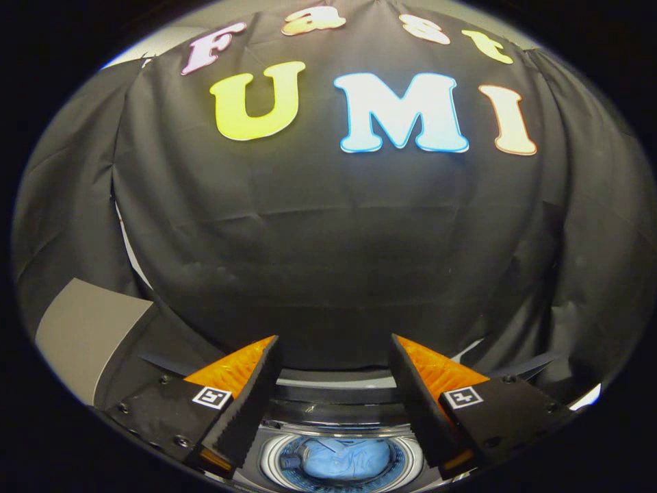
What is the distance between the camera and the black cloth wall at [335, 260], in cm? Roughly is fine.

72

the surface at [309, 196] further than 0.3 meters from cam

yep

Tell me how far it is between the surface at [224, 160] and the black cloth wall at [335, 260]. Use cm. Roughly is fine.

53

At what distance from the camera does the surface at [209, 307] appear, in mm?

832

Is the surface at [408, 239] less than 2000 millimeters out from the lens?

yep

